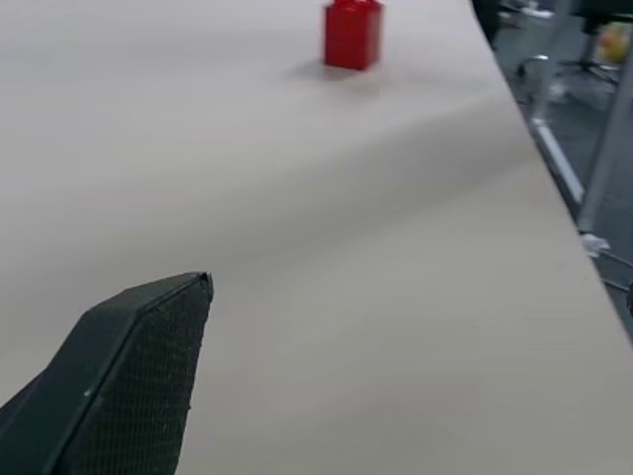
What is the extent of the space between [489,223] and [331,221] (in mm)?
67

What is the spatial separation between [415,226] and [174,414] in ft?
0.602

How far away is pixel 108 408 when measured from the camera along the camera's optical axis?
2.63 inches

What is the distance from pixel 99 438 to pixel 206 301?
4.1 centimetres

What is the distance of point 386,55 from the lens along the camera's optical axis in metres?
0.461

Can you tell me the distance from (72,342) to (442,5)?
587mm

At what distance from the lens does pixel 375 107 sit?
14.78 inches

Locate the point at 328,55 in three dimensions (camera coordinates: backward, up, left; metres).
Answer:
(-0.439, 0.127, -0.009)

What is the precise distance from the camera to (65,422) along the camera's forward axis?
62 millimetres

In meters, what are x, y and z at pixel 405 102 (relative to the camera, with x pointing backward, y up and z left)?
(-0.384, 0.084, -0.055)

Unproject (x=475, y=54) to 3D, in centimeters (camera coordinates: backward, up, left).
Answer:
(-46.6, 14.0, -12.1)

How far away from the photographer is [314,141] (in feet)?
1.085

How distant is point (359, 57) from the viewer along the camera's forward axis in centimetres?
43.2

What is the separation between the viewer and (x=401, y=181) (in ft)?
0.954

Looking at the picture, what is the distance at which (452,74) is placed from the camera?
1.399 ft

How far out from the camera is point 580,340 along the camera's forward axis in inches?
7.68
